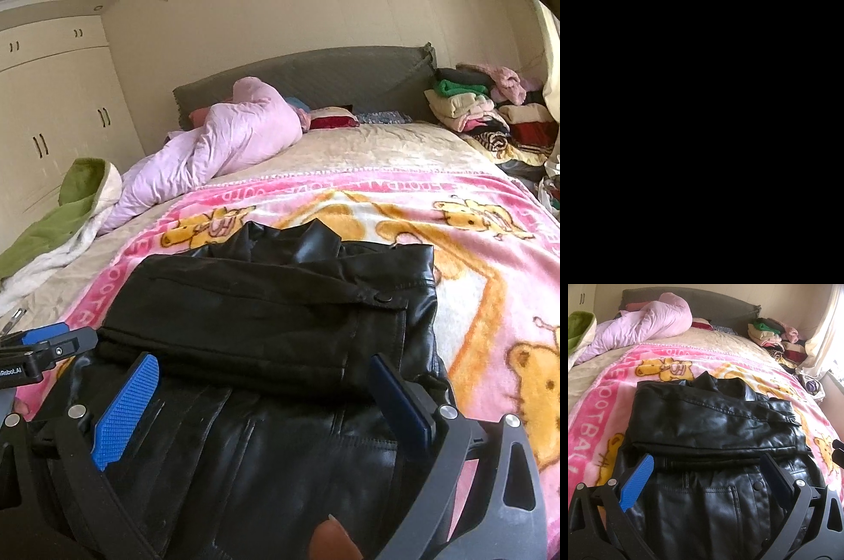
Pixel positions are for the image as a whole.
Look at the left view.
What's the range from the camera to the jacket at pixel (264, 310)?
28.9 centimeters
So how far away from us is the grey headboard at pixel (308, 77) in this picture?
149.5 centimeters
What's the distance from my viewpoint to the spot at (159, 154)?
85.7 centimeters
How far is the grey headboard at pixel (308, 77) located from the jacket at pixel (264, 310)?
193.3 centimeters
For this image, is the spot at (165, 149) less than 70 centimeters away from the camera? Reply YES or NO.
NO
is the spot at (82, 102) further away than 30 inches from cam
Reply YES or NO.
YES
